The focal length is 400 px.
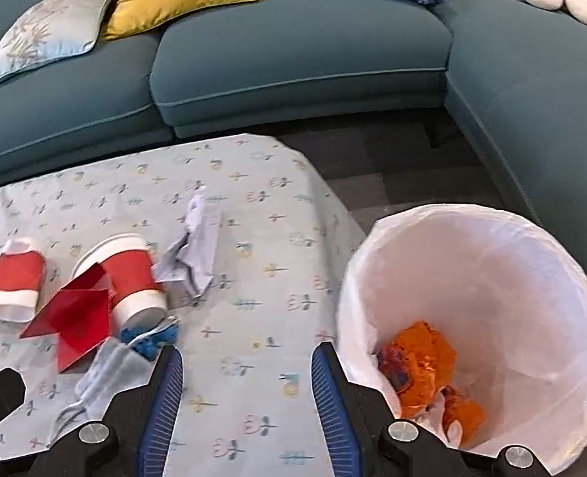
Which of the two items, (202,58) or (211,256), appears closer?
(211,256)

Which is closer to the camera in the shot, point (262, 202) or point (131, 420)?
point (131, 420)

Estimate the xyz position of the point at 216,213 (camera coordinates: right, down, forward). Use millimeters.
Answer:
(-78, -26, 403)

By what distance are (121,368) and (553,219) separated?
594 millimetres

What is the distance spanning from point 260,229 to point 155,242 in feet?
0.351

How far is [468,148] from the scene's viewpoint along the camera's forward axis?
1.095 meters

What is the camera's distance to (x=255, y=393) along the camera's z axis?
0.937 feet

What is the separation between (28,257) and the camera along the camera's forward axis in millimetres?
346

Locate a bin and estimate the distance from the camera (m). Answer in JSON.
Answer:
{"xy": [522, 276], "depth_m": 0.360}

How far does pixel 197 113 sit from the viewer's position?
859 mm

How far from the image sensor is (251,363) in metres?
0.301

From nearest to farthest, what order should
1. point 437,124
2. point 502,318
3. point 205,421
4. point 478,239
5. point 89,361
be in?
point 205,421
point 89,361
point 478,239
point 502,318
point 437,124

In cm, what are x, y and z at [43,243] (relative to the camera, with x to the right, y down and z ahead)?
(-29.0, 0.3, 40.3)

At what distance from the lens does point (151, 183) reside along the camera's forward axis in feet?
1.468

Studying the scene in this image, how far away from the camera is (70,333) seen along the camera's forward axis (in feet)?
1.017

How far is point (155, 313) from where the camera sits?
1.030 feet

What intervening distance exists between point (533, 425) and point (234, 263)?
0.331 m

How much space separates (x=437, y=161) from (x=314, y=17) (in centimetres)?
51.6
